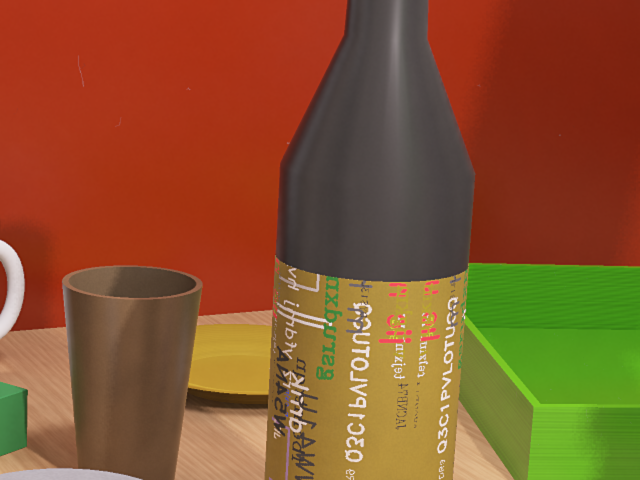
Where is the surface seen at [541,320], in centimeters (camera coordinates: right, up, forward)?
(15.1, -5.5, 111.9)

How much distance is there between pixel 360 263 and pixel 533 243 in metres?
0.647

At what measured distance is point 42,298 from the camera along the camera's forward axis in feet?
3.480

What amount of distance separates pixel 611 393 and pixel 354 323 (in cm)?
41.0

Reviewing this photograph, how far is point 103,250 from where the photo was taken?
1.073 meters

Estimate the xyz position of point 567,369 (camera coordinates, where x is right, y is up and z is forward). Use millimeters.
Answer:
(155, -81, 1027)

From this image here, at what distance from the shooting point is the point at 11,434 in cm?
83.5

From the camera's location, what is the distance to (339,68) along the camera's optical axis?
616 millimetres

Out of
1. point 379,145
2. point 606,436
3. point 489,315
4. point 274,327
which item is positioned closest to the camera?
point 379,145

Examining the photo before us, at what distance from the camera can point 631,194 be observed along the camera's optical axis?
1270mm

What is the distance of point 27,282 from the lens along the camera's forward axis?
3.456 feet

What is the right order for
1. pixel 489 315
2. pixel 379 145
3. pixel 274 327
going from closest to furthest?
pixel 379 145, pixel 274 327, pixel 489 315

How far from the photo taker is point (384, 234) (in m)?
0.603

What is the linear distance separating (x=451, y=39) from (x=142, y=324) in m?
0.473

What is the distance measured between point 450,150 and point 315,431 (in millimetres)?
118

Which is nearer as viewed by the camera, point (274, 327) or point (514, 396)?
point (274, 327)

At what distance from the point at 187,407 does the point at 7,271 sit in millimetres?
137

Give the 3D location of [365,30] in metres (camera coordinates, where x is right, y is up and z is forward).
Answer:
(0.017, 0.078, 0.611)

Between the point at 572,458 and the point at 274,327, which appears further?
the point at 572,458

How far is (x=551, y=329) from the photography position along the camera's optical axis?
112.0 cm

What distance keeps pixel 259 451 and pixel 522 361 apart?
0.243m

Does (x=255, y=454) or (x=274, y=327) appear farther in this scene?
(x=255, y=454)

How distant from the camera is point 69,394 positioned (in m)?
0.936
